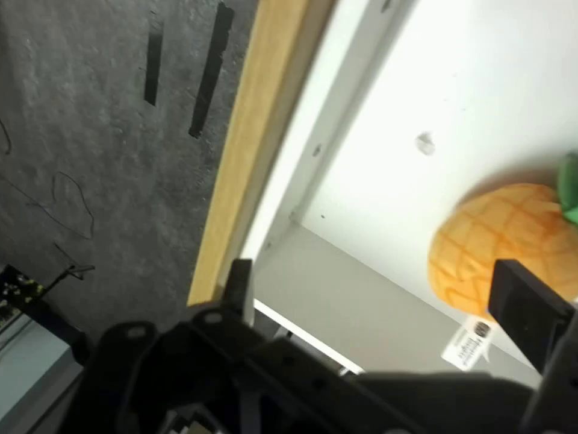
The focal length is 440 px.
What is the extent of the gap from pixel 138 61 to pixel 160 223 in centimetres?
79.8

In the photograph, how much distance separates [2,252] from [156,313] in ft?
5.40

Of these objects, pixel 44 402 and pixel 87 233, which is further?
pixel 44 402

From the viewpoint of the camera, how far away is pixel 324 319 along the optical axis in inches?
14.79

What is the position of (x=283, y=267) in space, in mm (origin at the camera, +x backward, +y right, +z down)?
(-394, -5, 45)

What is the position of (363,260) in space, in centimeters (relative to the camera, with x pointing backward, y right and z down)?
(-41.8, 7.1, 4.1)

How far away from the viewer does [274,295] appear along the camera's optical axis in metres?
0.38

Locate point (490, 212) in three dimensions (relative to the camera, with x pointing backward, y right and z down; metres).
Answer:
(-0.269, 0.122, -0.003)

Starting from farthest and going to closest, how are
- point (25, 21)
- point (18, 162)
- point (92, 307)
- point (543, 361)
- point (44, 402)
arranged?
point (44, 402), point (92, 307), point (18, 162), point (25, 21), point (543, 361)

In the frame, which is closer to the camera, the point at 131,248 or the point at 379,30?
the point at 379,30

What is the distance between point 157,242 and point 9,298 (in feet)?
7.76

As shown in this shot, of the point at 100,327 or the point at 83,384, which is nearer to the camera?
the point at 83,384

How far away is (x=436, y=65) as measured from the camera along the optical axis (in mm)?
268

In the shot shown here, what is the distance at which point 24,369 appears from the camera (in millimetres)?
4078

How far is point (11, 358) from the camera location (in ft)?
13.36

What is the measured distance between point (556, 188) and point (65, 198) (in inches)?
93.54

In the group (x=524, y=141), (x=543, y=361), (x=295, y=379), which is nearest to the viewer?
(x=295, y=379)

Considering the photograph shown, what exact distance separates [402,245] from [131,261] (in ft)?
7.30

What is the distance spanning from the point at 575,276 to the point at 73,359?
15.833 ft

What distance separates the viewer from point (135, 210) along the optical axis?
199.2cm

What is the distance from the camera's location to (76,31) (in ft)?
4.62

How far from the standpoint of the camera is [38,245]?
114.85 inches

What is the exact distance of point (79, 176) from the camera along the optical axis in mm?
2041
